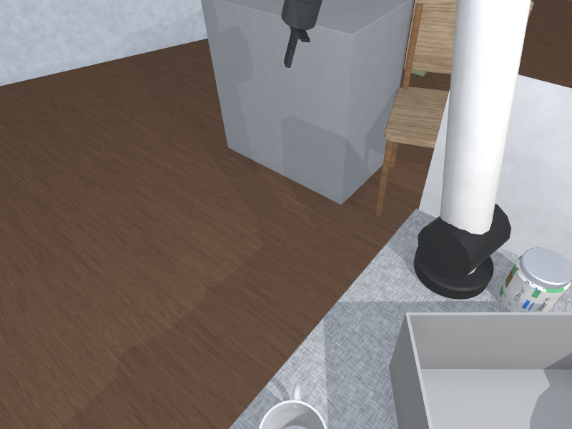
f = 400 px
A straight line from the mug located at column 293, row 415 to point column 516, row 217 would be 592 mm long.
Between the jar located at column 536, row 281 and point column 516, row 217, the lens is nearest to the jar located at column 536, row 281.
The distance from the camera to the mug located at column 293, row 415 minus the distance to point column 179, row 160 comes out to -1743 mm.
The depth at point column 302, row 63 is 1631 mm.
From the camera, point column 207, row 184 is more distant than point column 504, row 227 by 1464 mm.
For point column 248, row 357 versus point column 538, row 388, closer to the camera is point column 538, row 388.
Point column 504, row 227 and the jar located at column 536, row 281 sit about 101 mm from each other.
